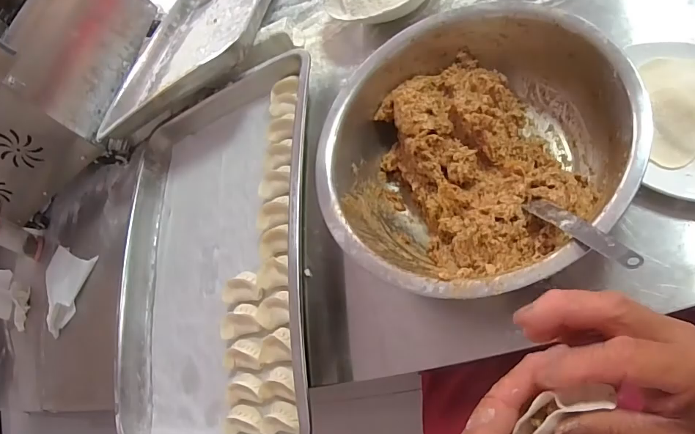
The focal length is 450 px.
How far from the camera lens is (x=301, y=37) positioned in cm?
61.3

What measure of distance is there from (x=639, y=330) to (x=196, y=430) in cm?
50.2

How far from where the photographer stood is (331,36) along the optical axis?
59.8cm

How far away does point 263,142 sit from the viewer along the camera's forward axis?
0.58 metres

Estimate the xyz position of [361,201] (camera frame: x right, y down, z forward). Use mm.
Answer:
(13, -14, 410)

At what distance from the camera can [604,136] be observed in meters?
0.34

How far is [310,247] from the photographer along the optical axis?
48.6 cm

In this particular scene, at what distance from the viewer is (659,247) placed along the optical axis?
308 mm

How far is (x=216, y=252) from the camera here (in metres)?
0.56

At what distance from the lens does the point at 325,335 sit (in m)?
0.47

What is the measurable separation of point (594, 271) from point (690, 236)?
9.2 centimetres

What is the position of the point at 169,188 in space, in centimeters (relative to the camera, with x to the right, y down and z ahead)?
(-28.1, -4.7, 66.3)

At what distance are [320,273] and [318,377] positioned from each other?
0.11 m

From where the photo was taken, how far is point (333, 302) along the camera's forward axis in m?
0.48

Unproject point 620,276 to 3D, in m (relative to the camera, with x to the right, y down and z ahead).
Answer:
(0.225, 0.048, 0.322)
